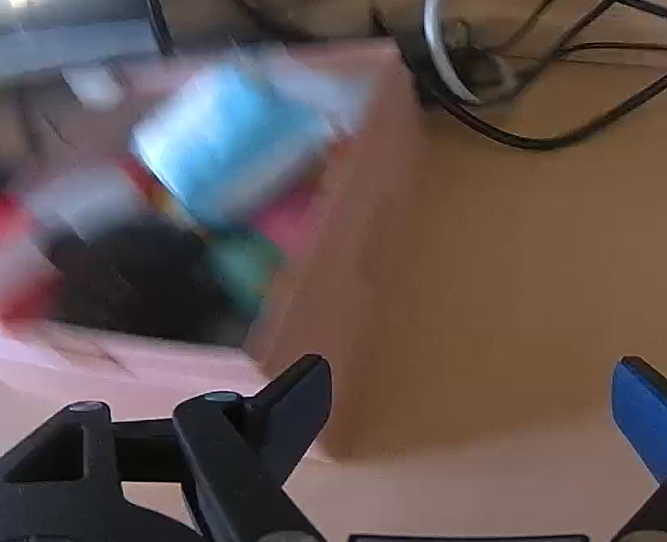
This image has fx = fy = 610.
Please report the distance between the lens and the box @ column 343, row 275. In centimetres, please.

Seen from the camera, the box @ column 343, row 275 lies at a depth of 24 centimetres.

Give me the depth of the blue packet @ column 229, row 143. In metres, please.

The blue packet @ column 229, row 143 appears at a camera distance of 0.26 metres.

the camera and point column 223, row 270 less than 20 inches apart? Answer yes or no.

Yes.

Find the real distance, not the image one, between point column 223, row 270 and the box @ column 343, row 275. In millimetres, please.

A straight line from point column 223, row 270 to the box @ column 343, row 275 would be 56 millimetres long.

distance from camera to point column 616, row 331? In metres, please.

Point column 616, row 331 sits 0.22 metres from the camera.

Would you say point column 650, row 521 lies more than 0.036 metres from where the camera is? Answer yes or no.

Yes.

